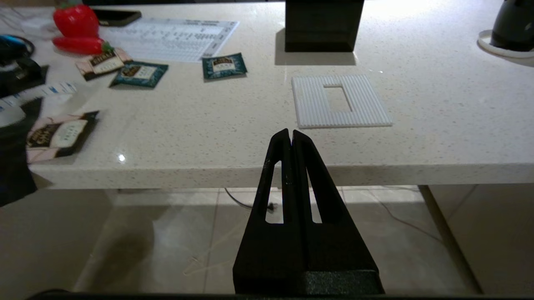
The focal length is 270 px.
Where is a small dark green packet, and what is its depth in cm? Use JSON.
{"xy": [221, 67], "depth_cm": 46.2}
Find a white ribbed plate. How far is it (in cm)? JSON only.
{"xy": [368, 113], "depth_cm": 37.2}
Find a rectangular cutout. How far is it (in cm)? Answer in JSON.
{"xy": [336, 96], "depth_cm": 40.7}
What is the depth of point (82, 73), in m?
0.437
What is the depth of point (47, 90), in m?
0.395
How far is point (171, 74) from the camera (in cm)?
45.2
